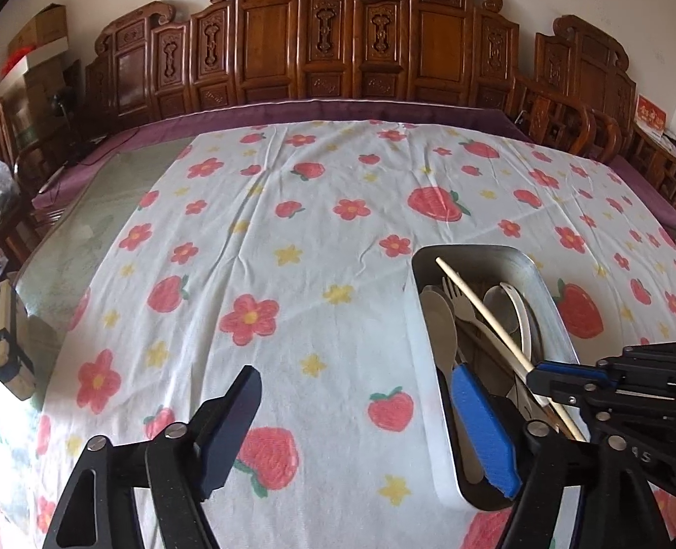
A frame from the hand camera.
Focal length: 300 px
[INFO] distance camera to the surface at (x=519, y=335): 0.242 m
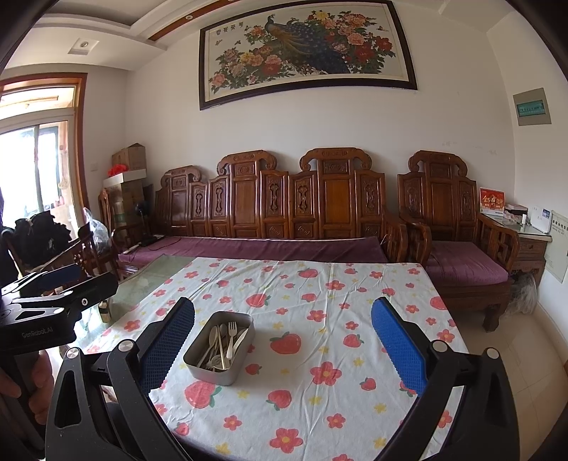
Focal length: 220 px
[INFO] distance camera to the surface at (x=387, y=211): 1.337 m
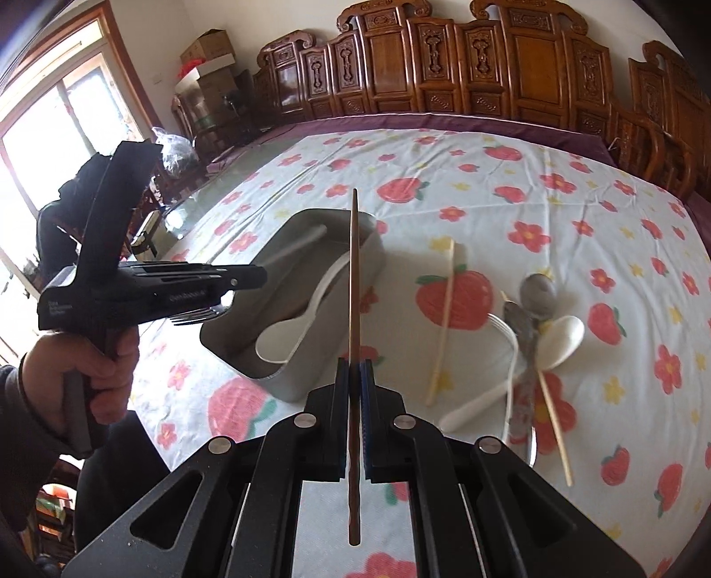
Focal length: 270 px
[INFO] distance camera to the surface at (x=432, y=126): 0.862 m
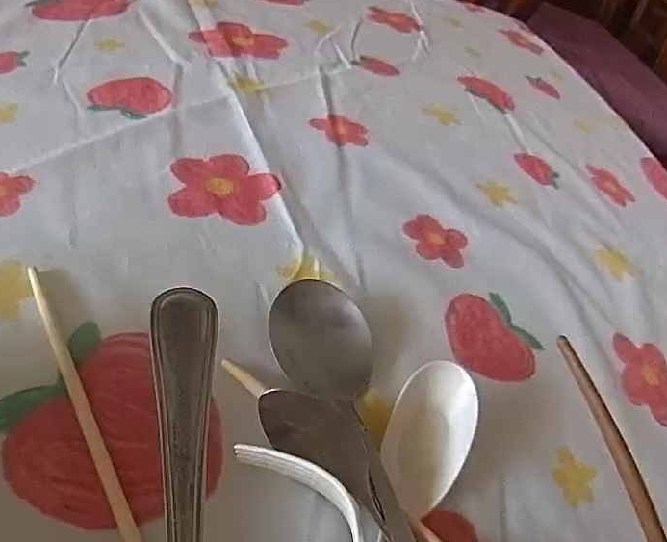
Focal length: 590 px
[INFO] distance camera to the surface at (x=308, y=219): 0.287 m
